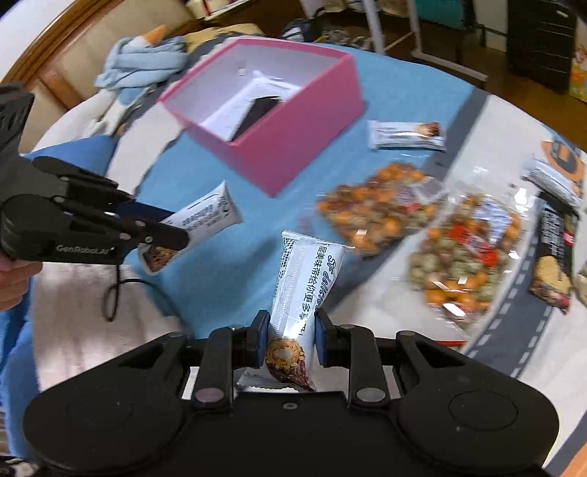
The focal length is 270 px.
Q1. i need the depth for the spot at pixel (387, 209)
Answer in mm.
A1. 258 millimetres from the camera.

Q2. Camera-to-nut bags at (462, 253) range (mm)?
A2. I'd estimate 216 millimetres.

Q3. Please determine how far apart the nut bags at (462, 253) and the spot at pixel (452, 454) are. Answer in mm.
A3. Roughly 227 millimetres in a straight line.

Q4. Compute the norm of the vector from the spot at pixel (387, 209) to the spot at pixel (438, 223). Answer in mm.
A4. It's about 59 millimetres.

Q5. Depth of the spot at pixel (452, 454) from the viewer (mm)?
A5. 33 millimetres, roughly.

Q6. Find the distance between the spot at pixel (255, 384) and the camera. Answer in mm.
A6. It's about 127 millimetres away.

Q7. Is the spot at pixel (149, 229) nearer the camera than the spot at pixel (438, 223), or is it the reverse?
A7. The spot at pixel (149, 229), I think.

Q8. Give the depth of the spot at pixel (287, 66) relative to the camera. Answer in mm.
A8. Roughly 403 millimetres from the viewpoint.

